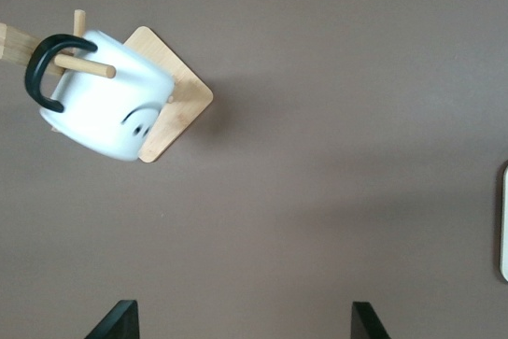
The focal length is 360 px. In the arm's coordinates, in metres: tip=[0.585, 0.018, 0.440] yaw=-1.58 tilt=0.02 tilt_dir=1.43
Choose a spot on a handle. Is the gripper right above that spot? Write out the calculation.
Handle: pixel (58, 42)
Spot straight below the gripper: (267, 198)
Gap right in the image: about -0.147 m
Gap up in the image: about 0.161 m
Image right, in the arm's axes = (cos(yaw), sin(yaw)) = (cos(-1.58), sin(-1.58)) = (-0.009, -1.000)
Image up, in the arm's axes = (-sin(yaw), cos(yaw)) = (1.000, -0.009)
Move = gap right * image right + gap up * image up = -0.147 * (-0.009, -1.000) + 0.161 * (1.000, -0.009) = (0.162, 0.146) m
Target = tip + move = (0.585, 0.018) + (0.162, 0.146) = (0.747, 0.164) m
Distance to move = sqrt(0.162^2 + 0.146^2) = 0.218 m
Lined up (within 0.02 m)? 0.218 >= 0.02, so no
